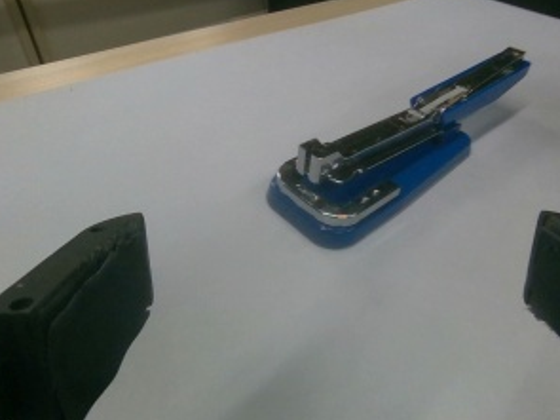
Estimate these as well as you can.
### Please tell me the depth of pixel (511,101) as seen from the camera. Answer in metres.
Depth: 0.313 m.

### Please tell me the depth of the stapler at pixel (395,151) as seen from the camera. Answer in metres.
Depth: 0.218 m.

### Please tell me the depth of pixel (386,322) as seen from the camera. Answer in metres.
Depth: 0.169 m.

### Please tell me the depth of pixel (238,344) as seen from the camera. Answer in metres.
Depth: 0.161 m.

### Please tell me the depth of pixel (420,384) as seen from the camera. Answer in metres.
Depth: 0.150 m.

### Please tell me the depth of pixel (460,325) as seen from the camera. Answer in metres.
Depth: 0.169 m.

